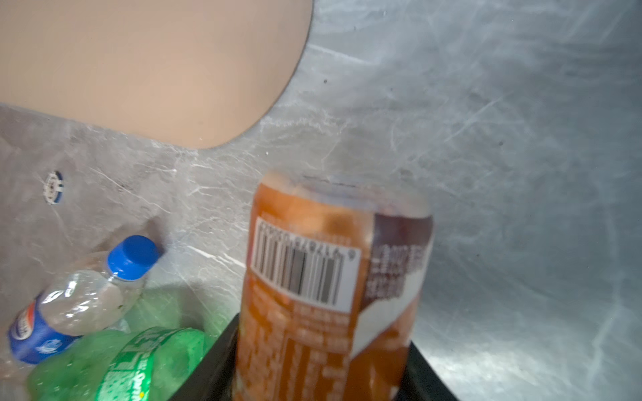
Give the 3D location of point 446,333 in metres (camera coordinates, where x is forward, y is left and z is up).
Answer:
(0.117, -0.069, -0.068)

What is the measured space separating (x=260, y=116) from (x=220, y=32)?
0.062 m

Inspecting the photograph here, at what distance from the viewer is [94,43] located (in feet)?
0.269

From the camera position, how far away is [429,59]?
0.428 feet

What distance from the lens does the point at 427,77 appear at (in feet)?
0.427

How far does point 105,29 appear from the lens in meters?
0.080

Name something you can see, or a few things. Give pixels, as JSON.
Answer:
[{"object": "brown bottle", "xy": [305, 243]}]

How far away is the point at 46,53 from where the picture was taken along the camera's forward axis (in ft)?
0.258

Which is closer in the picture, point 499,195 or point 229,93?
point 499,195

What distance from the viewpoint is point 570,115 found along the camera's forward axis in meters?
0.105

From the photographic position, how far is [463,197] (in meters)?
0.118

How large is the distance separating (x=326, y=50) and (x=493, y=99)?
0.104 meters

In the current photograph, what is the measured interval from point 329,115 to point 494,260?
12.0 cm

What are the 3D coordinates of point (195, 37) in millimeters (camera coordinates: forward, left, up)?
(102, 53, 66)

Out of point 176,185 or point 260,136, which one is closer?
point 260,136

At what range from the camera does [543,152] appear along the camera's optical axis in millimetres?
107

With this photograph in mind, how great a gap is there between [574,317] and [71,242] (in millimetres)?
436

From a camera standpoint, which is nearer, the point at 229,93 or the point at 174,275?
the point at 229,93
